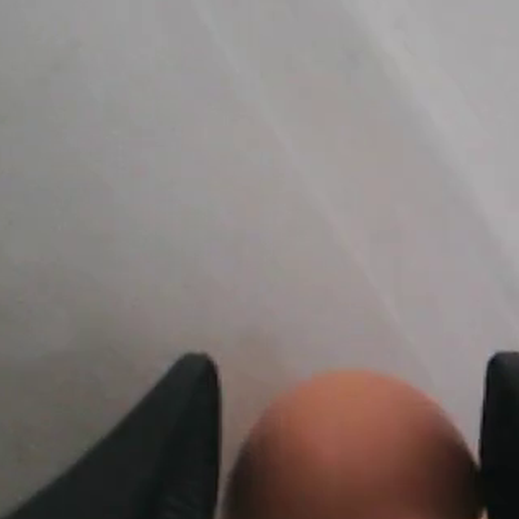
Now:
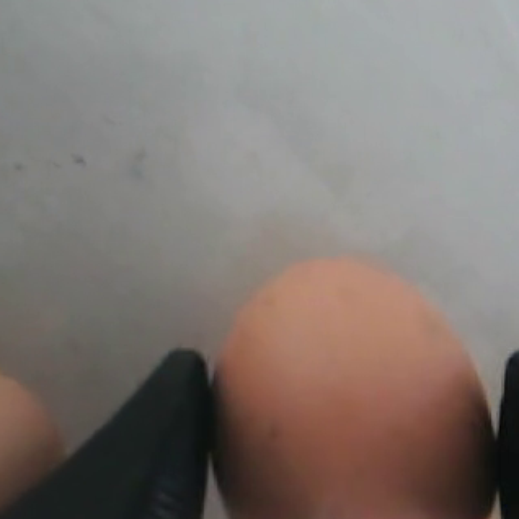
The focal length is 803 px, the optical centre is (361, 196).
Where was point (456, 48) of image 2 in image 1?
[351, 297]
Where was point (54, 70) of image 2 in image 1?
out of view
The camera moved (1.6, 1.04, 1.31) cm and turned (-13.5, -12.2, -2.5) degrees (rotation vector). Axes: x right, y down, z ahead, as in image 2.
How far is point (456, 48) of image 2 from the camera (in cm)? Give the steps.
Same point in image 1: (351, 297)
Lens distortion: small
Without the rotation = (351, 297) rotated by (13.5, 12.2, 2.5) degrees = (524, 110)
Parallax in x = 524 - 456 = 68 px
Pixels from centre = 524 - 361 = 163 px
Depth = (focal length * move right - pixels from centre * move ahead) / parallax = (803 * 1.6 - 163 * 1.31) / 68 = (1284.8 - 213.53) / 68 = 1071.27 / 68 = 15.8 cm
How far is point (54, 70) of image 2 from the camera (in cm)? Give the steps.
Same point in image 1: out of view, so can't triangulate
Estimated depth ≈ 13.4 cm
